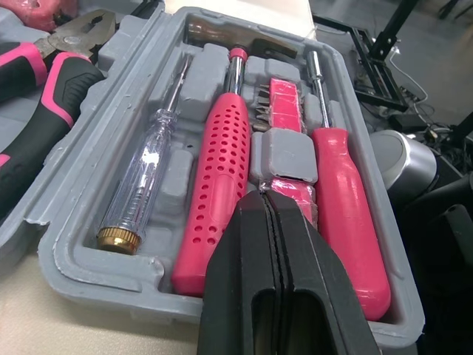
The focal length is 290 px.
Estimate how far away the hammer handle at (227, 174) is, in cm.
11.4
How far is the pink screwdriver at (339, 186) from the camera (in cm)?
12.1
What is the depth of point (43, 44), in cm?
13.3
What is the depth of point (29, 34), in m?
0.136
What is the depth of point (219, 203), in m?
0.102
